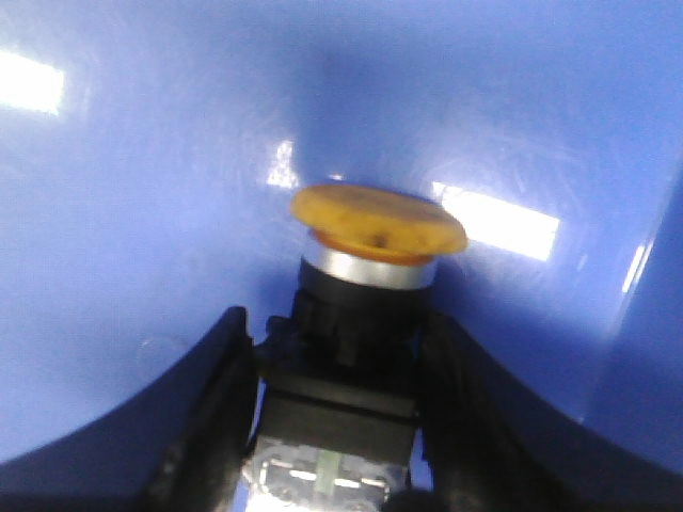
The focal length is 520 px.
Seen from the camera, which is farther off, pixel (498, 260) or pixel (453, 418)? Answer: Pixel (498, 260)
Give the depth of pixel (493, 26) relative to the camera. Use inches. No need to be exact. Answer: 5 inches
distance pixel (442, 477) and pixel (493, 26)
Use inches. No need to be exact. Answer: 4 inches
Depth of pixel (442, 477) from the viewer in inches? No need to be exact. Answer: 4 inches
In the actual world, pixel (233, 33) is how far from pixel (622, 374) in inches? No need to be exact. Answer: 5 inches
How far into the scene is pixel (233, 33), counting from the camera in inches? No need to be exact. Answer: 5 inches
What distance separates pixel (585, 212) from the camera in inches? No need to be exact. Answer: 5 inches
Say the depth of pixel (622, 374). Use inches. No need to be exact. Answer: 5 inches
